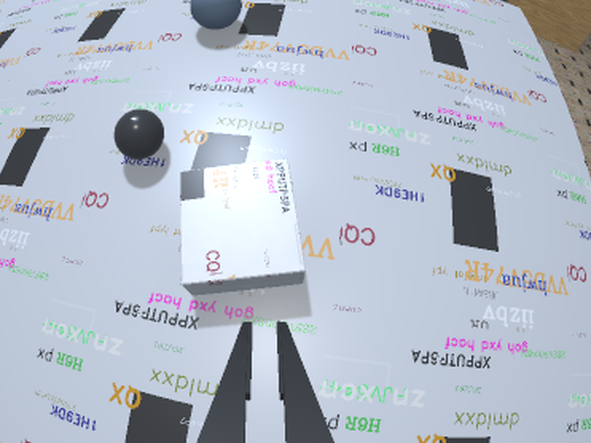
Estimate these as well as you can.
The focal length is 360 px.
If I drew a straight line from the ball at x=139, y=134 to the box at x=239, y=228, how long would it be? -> 113 mm
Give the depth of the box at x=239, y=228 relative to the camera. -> 231 mm
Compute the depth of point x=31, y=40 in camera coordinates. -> 381 mm
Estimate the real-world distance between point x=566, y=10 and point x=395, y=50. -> 2450 mm
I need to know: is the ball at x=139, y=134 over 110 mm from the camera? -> yes
